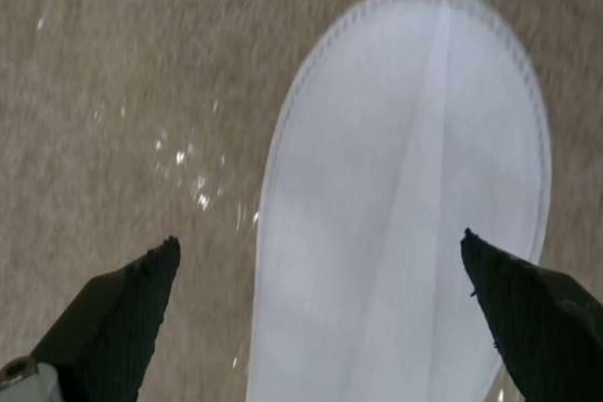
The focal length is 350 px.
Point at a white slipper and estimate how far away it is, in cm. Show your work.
Position in the image: (412, 135)
Edge pixels: (259, 226), (540, 248)
Apparent size = √((540 − 259)² + (248 − 226)²) = 282 px
Real size ≈ 11.7 cm
Distance from the camera = focal length × real size / apparent size = 350 × 11.7 / 282 = 14.5 cm
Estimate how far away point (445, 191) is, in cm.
13.5
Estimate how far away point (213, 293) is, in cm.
18.5
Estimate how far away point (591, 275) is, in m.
0.132
